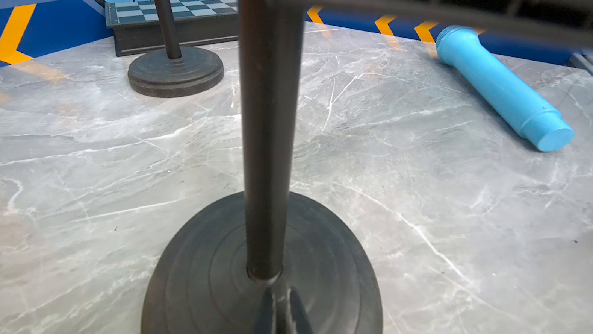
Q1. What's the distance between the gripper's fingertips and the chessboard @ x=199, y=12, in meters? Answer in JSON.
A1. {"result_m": 0.439}

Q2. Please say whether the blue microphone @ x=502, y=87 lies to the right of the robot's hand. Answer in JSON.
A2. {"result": true}

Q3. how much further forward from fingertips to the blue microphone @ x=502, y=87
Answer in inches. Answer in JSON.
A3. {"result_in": 8.1}

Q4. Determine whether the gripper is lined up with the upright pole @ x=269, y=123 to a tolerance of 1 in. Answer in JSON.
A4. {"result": false}

